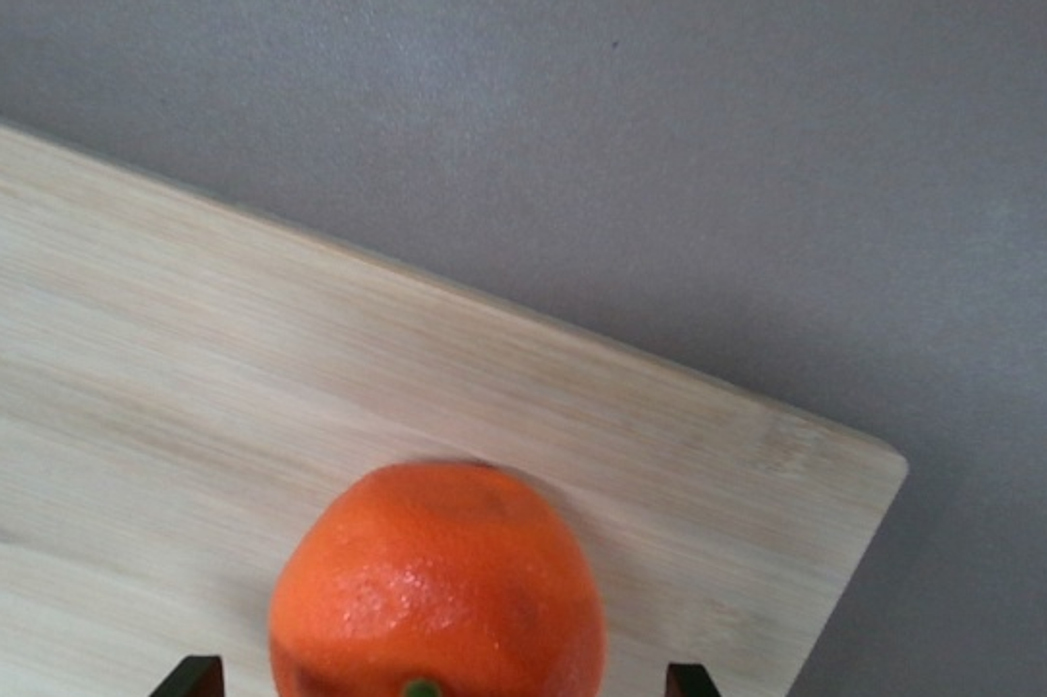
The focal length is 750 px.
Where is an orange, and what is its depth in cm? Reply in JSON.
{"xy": [437, 630], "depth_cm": 14.7}
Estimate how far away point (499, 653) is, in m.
0.148
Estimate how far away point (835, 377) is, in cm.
19.8
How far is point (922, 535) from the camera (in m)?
0.208
